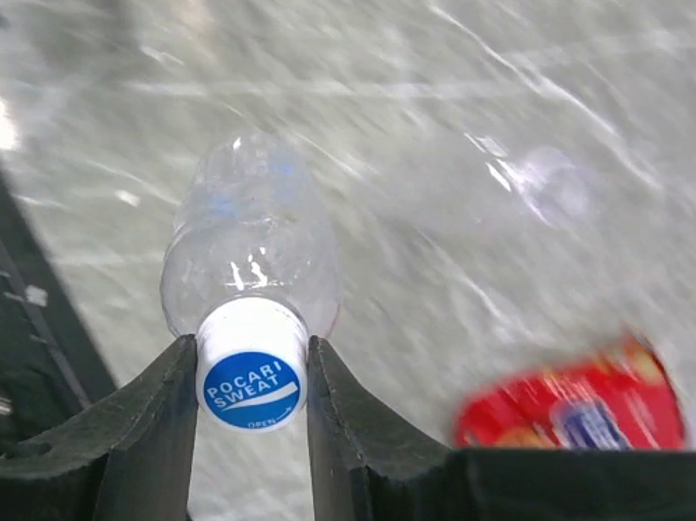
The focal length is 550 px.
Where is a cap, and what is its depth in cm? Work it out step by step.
Position in the image: (250, 340)
Edges: (199, 363), (305, 363)
Span in pixels = 305 - 199 = 106 px
Physical span: about 2.6 cm
Distance from the camera = focal length * physical span / span in pixels = 550 * 2.6 / 106 = 13.5 cm
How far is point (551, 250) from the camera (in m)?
0.49
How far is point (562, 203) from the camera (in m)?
0.48
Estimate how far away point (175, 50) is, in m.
0.40
